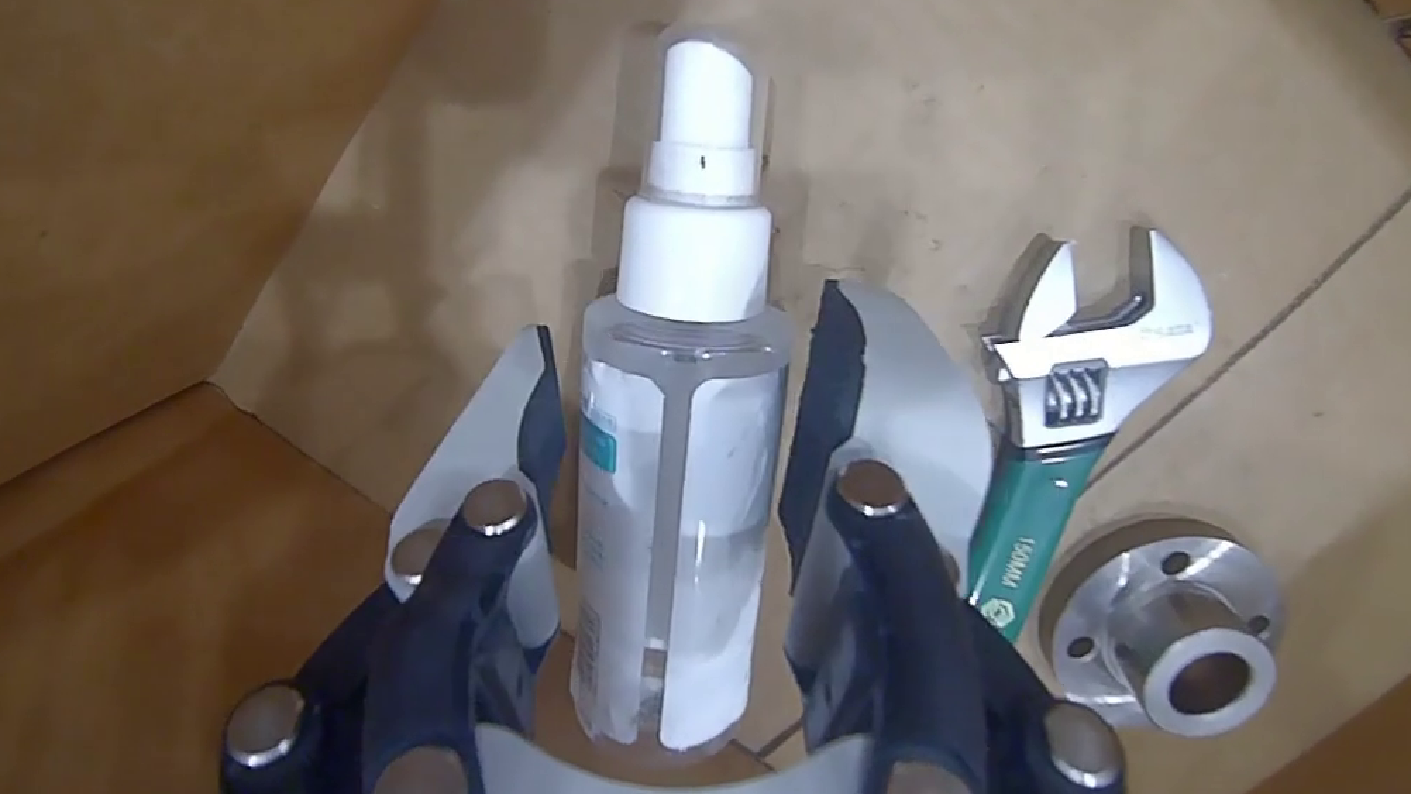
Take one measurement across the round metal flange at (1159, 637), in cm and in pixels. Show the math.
Physical size ~ 4.6 cm
Edges: (1146, 725), (1177, 520)
Size in the image = sqrt((1177 - 1146)**2 + (725 - 520)**2) = 207 px
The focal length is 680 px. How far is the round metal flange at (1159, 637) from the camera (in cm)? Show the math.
Distance from the camera = focal length * physical size / size in the image = 680 * 4.6 / 207 = 15.1 cm
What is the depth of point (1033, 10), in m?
0.12
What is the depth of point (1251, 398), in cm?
14.3
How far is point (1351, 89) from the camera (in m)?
0.12
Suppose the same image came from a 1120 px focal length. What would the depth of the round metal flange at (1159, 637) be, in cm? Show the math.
Distance from the camera = focal length * physical size / size in the image = 1120 * 4.6 / 207 = 24.9 cm
